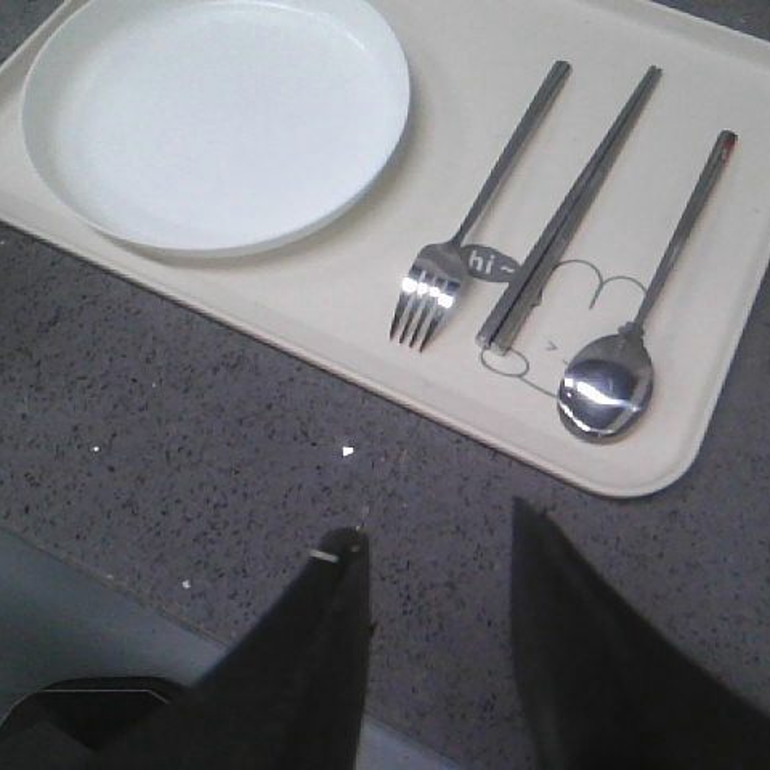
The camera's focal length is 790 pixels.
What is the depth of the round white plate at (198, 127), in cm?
36.8
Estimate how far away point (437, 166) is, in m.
0.384
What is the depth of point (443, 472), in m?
0.320
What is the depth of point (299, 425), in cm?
32.7
